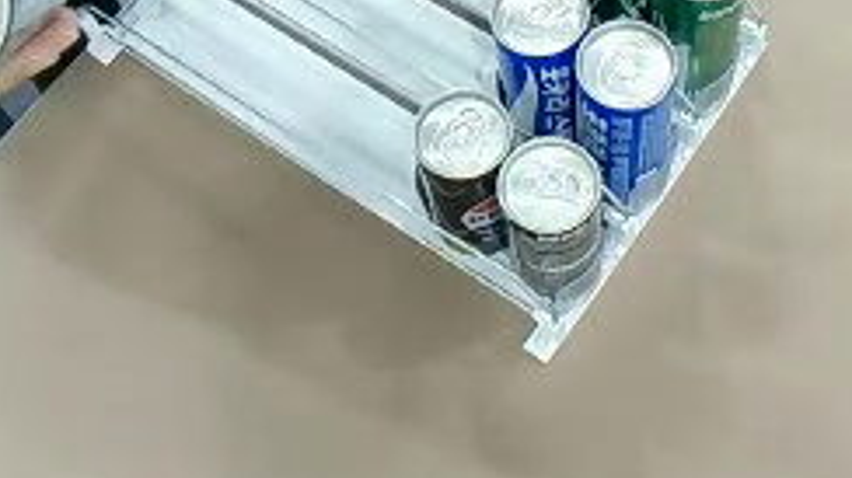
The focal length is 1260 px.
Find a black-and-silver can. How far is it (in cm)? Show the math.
Pixel: (553, 190)
Edge pixels: (504, 218), (602, 218)
Span in the image = 602 − 504 = 98 px
Physical span ≈ 4.9 cm
Depth = focal length × physical span ÷ span in the image = 1260 × 4.9 ÷ 98 = 63.0 cm
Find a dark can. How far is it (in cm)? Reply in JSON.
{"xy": [466, 137], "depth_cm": 64.1}
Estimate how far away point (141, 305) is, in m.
0.756
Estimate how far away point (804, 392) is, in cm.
68.8
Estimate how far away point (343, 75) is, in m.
0.802
